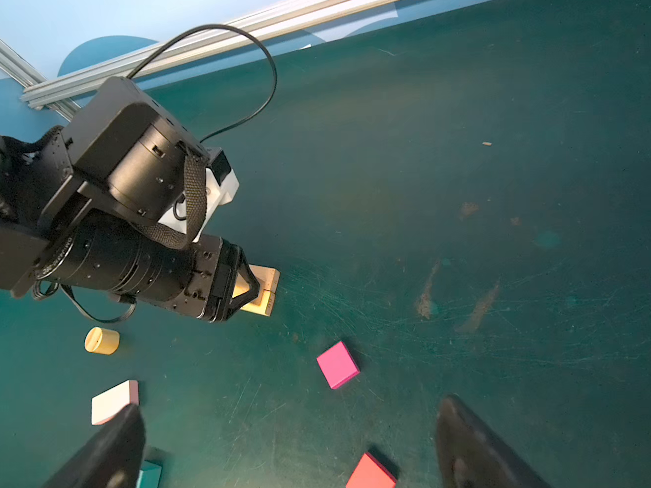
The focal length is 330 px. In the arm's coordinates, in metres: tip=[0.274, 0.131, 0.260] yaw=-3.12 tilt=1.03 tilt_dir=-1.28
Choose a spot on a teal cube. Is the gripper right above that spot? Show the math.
Teal cube: pixel (147, 484)
Spot straight below the gripper: (392, 425)
Offset right in the image ≈ -0.253 m
Offset up in the image ≈ -0.047 m
Image right, in the arm's axes = (cos(yaw), sin(yaw)) = (cos(-3.12), sin(-3.12)) = (-1.000, -0.022)
Image up, in the arm's axes = (-sin(yaw), cos(yaw)) = (0.022, -1.000)
Move = offset right * image right + offset up * image up = -0.253 * (-1.000, -0.022) + (-0.047) * (0.022, -1.000) = (0.252, 0.053) m
Target = tip + move = (0.274, 0.131) + (0.252, 0.053) = (0.526, 0.184) m
Distance to move = sqrt(0.252^2 + 0.053^2) = 0.258 m
Lined up (within 0.02 m)? 0.258 >= 0.02, so no
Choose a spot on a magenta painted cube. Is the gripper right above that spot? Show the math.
Magenta painted cube: pixel (338, 367)
Spot straight below the gripper: (392, 425)
Offset right in the image ≈ -0.040 m
Offset up in the image ≈ 0.047 m
Image right, in the arm's axes = (cos(yaw), sin(yaw)) = (cos(-3.12), sin(-3.12)) = (-1.000, -0.022)
Image up, in the arm's axes = (-sin(yaw), cos(yaw)) = (0.022, -1.000)
Move = offset right * image right + offset up * image up = -0.040 * (-1.000, -0.022) + 0.047 * (0.022, -1.000) = (0.041, -0.046) m
Target = tip + move = (0.274, 0.131) + (0.041, -0.046) = (0.315, 0.085) m
Distance to move = sqrt(0.041^2 + (-0.046)^2) = 0.062 m
Lined up (within 0.02 m)? 0.062 >= 0.02, so no
